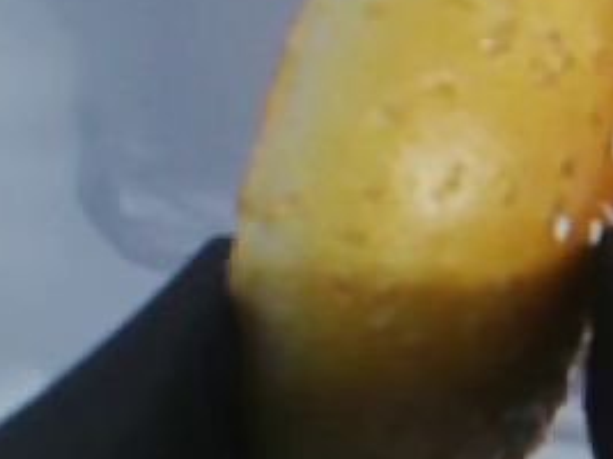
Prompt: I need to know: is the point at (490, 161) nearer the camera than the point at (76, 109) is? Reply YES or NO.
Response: YES.

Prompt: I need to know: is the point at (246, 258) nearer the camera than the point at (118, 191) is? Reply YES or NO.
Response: YES.

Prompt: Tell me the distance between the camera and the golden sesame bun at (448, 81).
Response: Approx. 3.8 inches.

